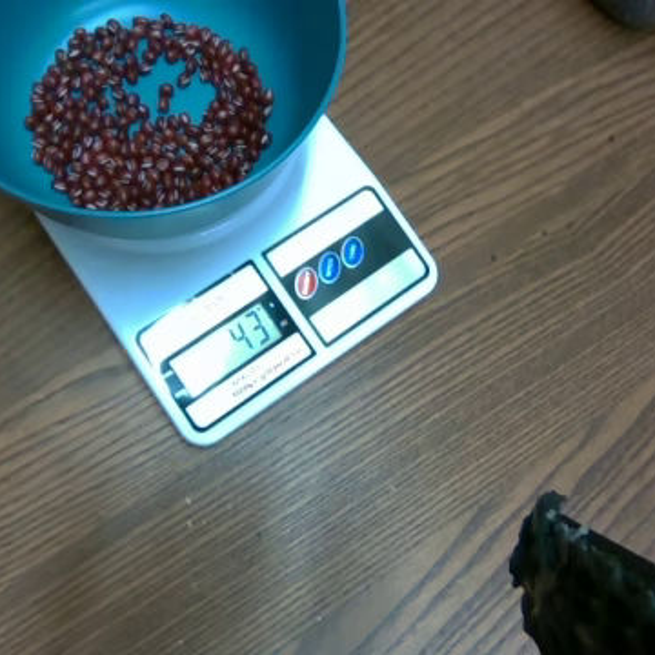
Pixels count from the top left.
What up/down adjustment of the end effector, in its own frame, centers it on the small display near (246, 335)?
down: 0.055 m
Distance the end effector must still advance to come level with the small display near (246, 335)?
0.181 m
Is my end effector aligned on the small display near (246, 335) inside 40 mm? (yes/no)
no
